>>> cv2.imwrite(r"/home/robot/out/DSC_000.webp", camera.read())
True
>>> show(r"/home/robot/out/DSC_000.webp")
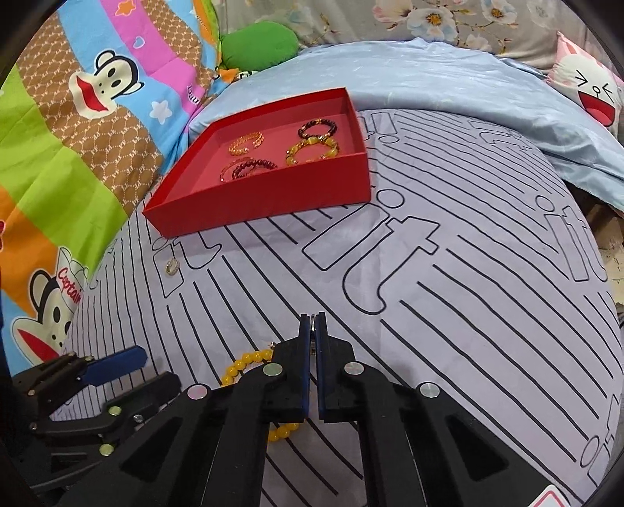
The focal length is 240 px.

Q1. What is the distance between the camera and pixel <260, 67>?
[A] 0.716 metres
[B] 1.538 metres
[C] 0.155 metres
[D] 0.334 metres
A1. A

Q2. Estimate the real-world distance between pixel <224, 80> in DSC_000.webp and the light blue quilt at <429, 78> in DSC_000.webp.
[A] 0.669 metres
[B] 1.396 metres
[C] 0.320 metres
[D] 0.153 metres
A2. A

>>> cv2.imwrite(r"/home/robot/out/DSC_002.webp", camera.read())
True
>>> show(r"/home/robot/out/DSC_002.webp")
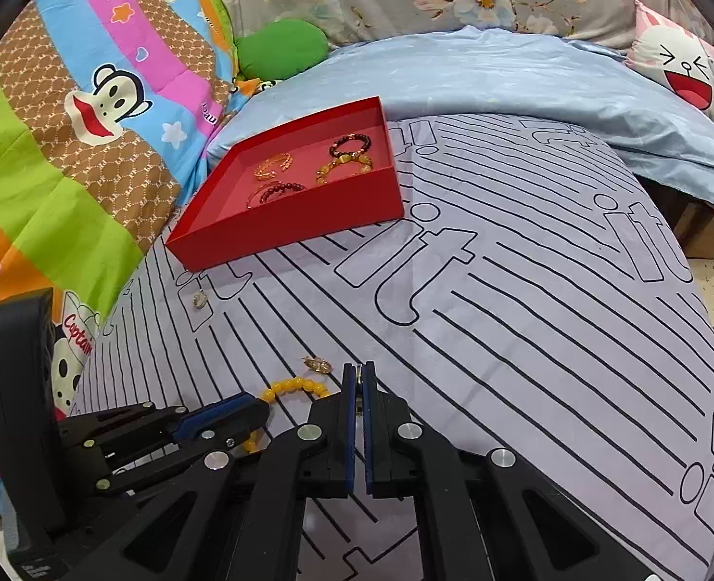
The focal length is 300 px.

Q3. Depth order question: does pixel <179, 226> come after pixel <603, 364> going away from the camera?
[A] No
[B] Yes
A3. B

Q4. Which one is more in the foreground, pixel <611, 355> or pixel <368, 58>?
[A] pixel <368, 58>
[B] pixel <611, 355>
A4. B

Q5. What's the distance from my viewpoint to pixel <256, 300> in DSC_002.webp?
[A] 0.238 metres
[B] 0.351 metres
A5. A

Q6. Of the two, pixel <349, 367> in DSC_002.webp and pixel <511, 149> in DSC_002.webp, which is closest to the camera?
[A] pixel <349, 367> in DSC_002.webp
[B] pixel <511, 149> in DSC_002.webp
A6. A

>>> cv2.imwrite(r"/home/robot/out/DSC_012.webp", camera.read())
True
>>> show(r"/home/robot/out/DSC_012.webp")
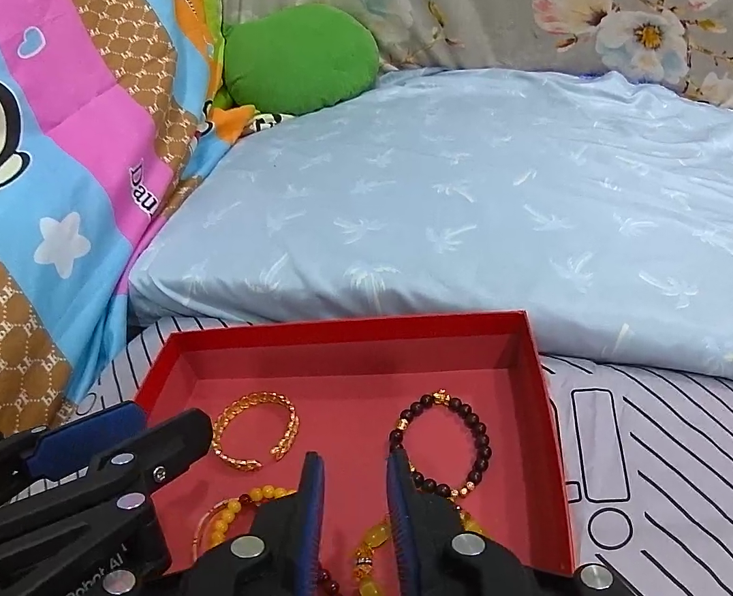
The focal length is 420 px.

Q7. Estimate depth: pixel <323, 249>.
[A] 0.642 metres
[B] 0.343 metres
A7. B

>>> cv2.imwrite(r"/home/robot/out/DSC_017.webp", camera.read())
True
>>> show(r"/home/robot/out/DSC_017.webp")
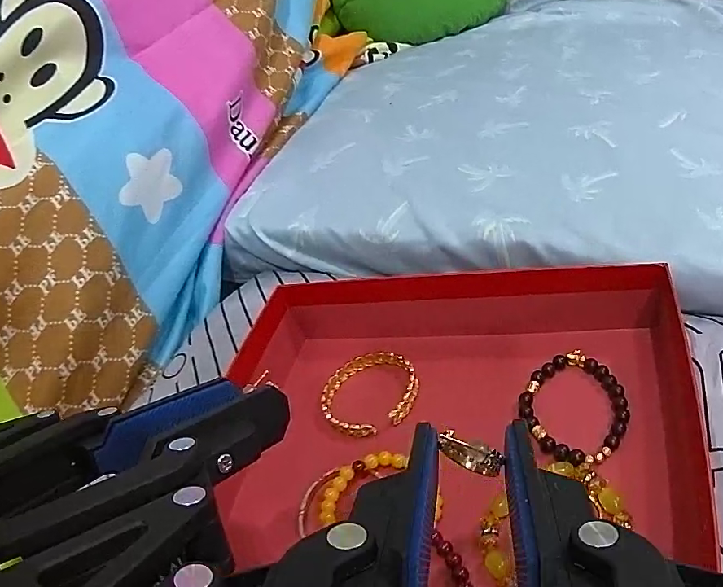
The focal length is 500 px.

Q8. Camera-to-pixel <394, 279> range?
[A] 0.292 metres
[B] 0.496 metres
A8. A

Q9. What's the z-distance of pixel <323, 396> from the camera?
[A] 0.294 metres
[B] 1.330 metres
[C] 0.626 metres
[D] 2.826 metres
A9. A

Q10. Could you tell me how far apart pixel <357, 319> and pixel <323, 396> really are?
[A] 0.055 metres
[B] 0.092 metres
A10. A

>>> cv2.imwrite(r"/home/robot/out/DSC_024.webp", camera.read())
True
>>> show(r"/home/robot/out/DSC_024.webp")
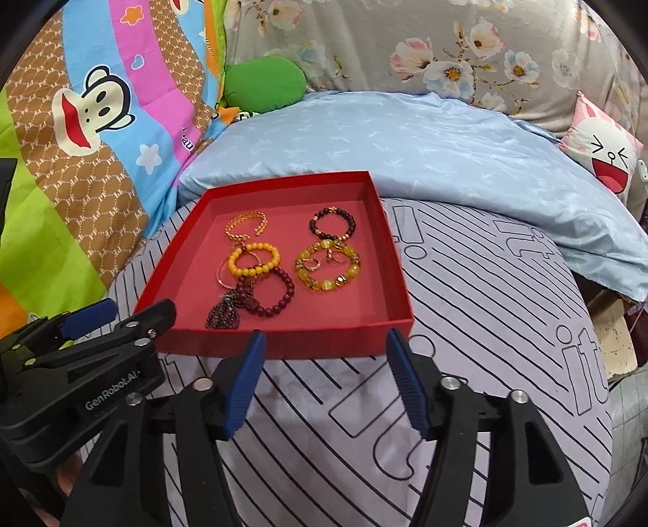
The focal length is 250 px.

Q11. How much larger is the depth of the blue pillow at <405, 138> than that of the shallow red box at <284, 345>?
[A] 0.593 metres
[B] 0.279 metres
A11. B

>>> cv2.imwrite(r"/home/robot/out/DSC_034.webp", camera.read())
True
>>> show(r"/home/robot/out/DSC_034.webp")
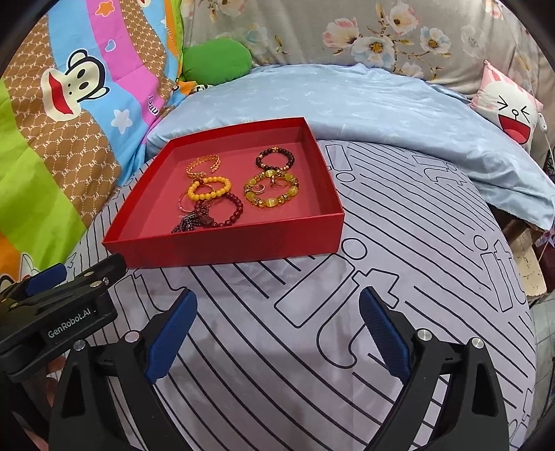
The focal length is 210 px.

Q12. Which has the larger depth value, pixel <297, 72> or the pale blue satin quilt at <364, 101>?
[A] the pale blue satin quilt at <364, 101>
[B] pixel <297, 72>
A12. B

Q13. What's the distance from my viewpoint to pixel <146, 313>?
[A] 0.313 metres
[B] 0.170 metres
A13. B

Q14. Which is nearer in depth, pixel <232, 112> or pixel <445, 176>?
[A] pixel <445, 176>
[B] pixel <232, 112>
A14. A

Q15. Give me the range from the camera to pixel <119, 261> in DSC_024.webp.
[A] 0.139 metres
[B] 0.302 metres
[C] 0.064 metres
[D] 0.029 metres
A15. B

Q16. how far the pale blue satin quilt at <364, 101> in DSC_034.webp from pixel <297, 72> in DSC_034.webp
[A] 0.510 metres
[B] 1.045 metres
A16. A

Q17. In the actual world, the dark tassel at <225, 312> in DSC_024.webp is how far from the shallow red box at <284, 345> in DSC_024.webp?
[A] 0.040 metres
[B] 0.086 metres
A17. B

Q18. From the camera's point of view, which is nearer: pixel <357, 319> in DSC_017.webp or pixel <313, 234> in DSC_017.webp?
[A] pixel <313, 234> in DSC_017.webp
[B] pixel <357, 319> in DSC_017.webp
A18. B

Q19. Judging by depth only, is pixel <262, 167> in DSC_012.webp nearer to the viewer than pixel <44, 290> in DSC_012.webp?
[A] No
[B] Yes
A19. A

